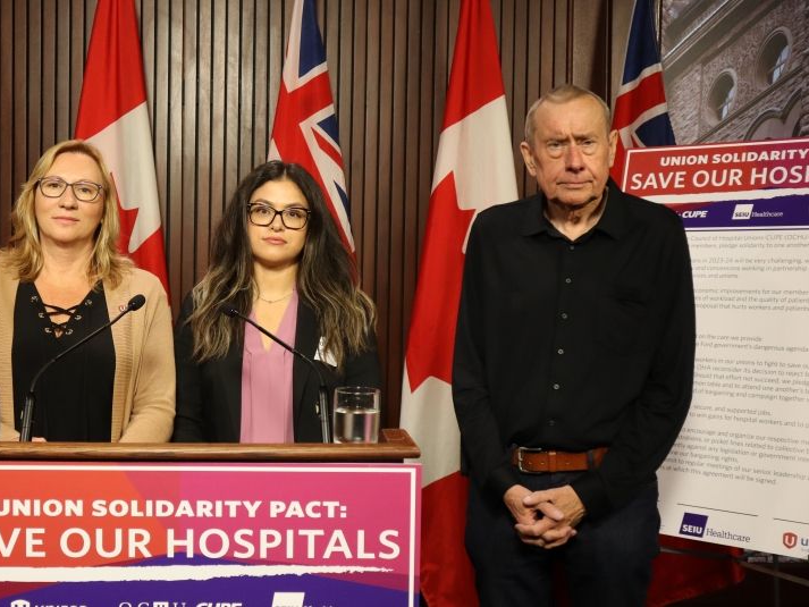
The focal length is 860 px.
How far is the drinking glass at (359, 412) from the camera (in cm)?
141.5
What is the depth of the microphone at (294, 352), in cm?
160.3
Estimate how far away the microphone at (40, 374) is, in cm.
151.3
